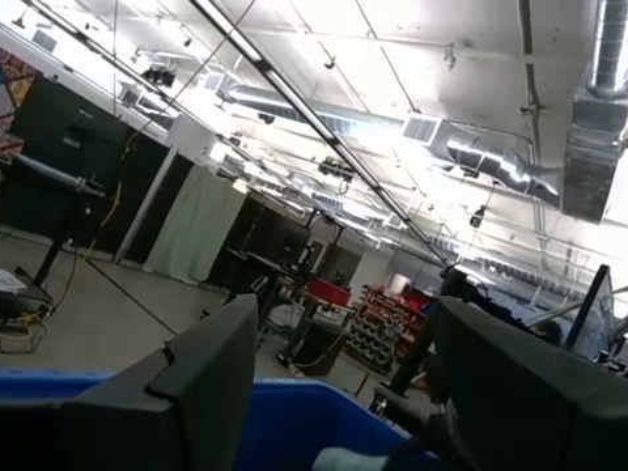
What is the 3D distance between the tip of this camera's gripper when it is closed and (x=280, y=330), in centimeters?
491.7

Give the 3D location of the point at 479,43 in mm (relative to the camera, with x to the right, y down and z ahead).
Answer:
(1129, -1309, 2901)

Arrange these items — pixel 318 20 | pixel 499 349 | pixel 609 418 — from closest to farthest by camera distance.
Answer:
1. pixel 609 418
2. pixel 499 349
3. pixel 318 20

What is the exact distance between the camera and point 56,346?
267.3 centimetres

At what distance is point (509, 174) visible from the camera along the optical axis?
3.550 m

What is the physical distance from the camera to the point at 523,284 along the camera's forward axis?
5396mm

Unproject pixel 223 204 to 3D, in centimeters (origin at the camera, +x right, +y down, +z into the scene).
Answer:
(-120.9, -40.7, 561.5)

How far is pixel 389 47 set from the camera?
11.188 ft

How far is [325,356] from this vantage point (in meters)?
4.545

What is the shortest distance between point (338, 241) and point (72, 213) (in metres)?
3.510

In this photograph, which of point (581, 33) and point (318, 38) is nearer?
point (581, 33)

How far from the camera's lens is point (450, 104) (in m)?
3.720

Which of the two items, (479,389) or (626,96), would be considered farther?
(626,96)

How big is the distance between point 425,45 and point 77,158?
8.744 ft

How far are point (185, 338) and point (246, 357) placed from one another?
0.018 m

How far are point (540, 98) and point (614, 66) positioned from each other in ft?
3.280

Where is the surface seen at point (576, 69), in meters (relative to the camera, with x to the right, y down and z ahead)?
(1.670, -1.055, 2.705)

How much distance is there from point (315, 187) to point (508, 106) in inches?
118.11

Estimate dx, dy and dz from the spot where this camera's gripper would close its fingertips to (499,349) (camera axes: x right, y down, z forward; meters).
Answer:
(0.025, 0.000, -0.034)

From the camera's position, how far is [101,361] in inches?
108.15

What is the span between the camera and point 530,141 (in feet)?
11.953

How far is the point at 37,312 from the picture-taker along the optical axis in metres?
2.868

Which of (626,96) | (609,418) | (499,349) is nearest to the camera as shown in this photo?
(609,418)

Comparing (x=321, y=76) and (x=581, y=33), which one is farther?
(x=321, y=76)

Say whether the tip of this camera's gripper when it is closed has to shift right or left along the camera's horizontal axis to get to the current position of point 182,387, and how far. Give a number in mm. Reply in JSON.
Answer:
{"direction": "left", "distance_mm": 27}

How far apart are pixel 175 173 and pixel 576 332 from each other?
16.646 ft

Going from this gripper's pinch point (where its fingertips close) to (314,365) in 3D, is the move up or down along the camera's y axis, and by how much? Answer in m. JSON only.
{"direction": "down", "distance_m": 1.363}
